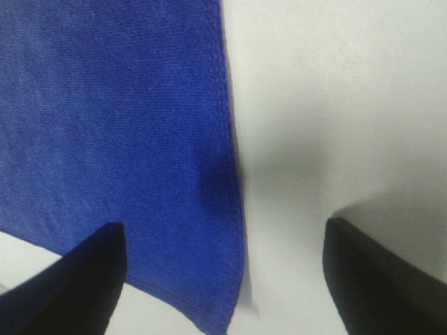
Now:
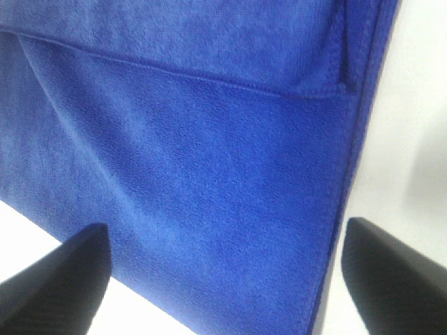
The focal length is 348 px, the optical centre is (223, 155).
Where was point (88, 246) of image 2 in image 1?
on the gripper
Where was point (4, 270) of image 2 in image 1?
out of view
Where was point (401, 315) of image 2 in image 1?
on the gripper
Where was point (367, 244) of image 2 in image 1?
on the gripper
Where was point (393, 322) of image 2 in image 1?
on the gripper
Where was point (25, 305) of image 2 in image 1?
on the gripper
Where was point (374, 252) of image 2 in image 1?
on the gripper
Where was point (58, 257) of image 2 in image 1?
on the gripper
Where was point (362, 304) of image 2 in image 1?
on the gripper
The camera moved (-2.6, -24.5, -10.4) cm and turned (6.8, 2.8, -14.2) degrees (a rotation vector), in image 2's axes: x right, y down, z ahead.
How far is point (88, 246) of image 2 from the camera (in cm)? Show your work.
Match in image 1: it moves with the camera, so can't triangulate
Depth by eye ≈ 10.2 cm
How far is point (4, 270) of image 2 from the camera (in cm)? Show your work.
Match in image 1: out of view, so can't triangulate
Depth by eye ≈ 34.1 cm
